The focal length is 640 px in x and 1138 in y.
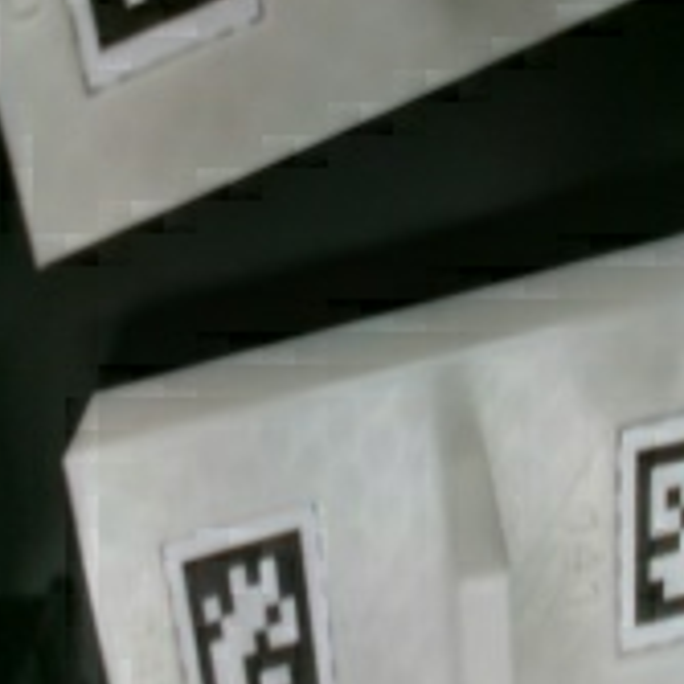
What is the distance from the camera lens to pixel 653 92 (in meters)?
0.103

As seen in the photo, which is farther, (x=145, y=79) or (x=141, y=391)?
(x=141, y=391)

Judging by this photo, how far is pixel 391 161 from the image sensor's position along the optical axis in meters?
0.107

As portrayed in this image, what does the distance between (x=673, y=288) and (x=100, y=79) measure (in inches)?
3.50

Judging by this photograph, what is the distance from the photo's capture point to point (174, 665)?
0.116 m

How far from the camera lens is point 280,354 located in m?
0.111

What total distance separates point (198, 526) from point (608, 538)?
69 mm

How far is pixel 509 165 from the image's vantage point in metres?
0.106

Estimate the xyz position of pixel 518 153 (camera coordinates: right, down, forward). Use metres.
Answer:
(0.029, -0.018, 0.106)

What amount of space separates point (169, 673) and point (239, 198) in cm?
4.8

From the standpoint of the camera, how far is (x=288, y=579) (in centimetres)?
11.2

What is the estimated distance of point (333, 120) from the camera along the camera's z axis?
3.68 inches

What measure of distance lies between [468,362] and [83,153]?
61 millimetres

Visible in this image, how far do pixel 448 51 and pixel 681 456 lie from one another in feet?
0.181

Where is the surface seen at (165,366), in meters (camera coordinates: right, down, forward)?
(-0.031, 0.002, 0.116)

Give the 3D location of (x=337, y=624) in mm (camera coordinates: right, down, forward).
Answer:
(-1, 28, 114)

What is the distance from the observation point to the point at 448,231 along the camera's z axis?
0.359 ft

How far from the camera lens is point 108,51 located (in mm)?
92

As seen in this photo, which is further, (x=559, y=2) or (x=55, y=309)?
(x=55, y=309)

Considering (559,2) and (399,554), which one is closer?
(559,2)
